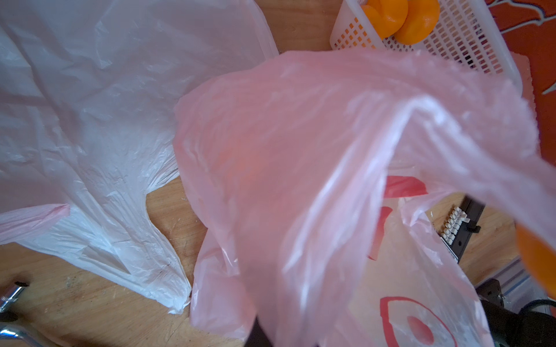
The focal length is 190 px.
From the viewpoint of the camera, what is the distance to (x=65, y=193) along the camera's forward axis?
0.218 metres

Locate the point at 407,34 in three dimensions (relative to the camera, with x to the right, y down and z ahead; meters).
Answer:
(0.238, -0.236, 0.367)

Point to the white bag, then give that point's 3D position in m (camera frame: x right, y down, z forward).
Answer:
(90, 120), at (-0.223, -0.052, 0.227)

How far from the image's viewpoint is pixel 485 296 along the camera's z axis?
1.460 feet

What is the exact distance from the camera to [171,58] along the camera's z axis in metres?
0.254

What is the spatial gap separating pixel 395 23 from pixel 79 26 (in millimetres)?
455

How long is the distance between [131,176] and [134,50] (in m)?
0.146

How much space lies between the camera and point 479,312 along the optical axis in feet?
0.495

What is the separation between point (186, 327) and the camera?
0.833ft

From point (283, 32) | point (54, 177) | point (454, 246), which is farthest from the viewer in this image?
point (454, 246)

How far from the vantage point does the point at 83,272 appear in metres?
0.222

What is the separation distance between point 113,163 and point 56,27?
14.7cm

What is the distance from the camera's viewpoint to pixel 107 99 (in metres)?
0.233

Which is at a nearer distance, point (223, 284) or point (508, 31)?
point (223, 284)

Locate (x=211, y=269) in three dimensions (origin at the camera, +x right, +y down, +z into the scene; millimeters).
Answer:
(-92, 125, 257)

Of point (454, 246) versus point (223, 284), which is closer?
point (223, 284)

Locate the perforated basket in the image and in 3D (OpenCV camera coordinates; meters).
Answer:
(469, 39), at (0.368, -0.236, 0.380)

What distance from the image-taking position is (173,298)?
0.250 m

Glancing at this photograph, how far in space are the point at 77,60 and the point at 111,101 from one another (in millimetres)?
50
